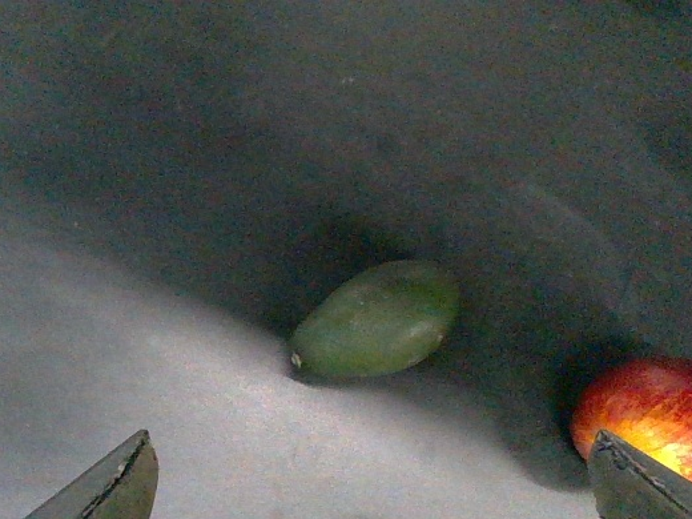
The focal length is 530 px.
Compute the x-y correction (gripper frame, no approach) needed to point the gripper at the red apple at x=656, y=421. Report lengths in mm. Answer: Right: 162mm, down: 105mm.
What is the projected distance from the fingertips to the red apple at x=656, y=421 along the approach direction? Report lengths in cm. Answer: 13.0cm.
